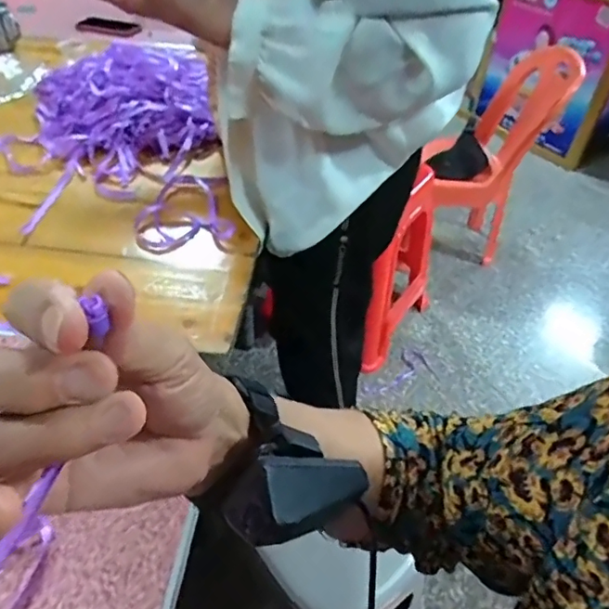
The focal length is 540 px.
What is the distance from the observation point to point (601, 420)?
25.4 centimetres

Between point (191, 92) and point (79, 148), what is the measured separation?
0.209 meters

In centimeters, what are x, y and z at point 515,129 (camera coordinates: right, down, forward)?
(99.3, -82.3, 258.0)

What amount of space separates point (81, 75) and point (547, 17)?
2.249 meters

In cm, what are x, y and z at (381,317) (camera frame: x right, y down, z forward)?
(21.7, 3.6, 154.4)

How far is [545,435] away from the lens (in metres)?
0.273

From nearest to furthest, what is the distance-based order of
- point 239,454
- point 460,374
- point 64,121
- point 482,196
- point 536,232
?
point 239,454 → point 64,121 → point 460,374 → point 482,196 → point 536,232

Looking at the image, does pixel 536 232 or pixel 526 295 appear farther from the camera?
pixel 536 232

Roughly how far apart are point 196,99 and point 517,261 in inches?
54.48

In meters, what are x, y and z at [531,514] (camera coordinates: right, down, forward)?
(0.111, 0.103, 0.268)

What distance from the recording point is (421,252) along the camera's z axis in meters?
1.657

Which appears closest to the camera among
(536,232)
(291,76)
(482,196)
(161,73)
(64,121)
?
(291,76)

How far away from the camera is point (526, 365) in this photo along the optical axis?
1.514 metres

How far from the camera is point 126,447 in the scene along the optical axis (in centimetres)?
21.8

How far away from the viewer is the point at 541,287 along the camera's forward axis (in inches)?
69.73

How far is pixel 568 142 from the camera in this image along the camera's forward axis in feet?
7.967

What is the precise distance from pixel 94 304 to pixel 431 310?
1.605 metres

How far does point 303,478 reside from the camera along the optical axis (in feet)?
0.788

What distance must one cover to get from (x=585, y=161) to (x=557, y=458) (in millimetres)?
2634

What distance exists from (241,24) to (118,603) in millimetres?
479

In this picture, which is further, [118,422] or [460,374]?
[460,374]

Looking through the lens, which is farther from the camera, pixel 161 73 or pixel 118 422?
pixel 161 73

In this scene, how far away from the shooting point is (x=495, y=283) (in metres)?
1.759
